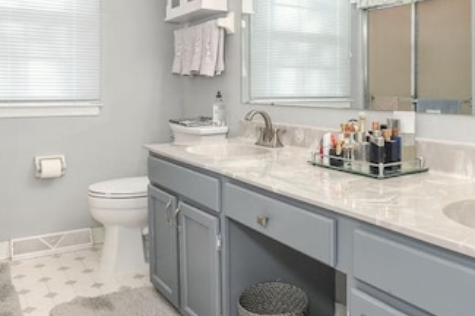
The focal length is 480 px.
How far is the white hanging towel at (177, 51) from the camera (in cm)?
327.1
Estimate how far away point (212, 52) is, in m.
2.865
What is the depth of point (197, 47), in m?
3.000
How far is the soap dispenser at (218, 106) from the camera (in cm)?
287.4
